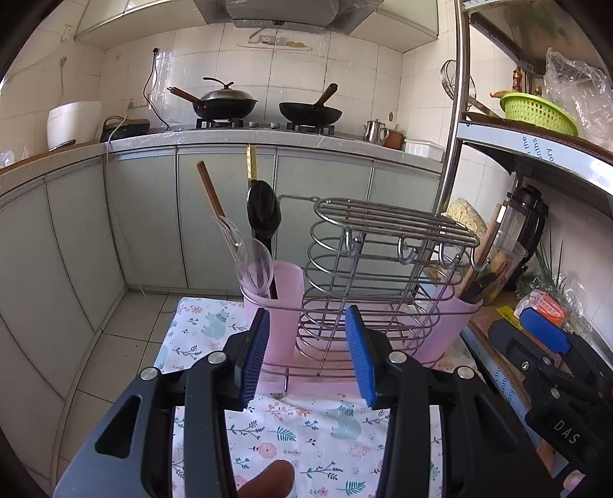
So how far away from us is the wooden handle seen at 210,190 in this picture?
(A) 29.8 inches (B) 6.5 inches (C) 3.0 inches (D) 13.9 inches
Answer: B
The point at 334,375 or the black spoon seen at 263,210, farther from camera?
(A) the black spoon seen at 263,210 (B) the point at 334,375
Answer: B
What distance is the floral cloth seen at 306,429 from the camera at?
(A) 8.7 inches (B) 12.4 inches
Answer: A
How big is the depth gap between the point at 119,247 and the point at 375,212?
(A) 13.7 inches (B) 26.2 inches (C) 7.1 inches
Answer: B
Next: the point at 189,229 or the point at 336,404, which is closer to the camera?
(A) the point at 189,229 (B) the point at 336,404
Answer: B
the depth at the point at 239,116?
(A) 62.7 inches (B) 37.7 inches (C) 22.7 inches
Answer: B
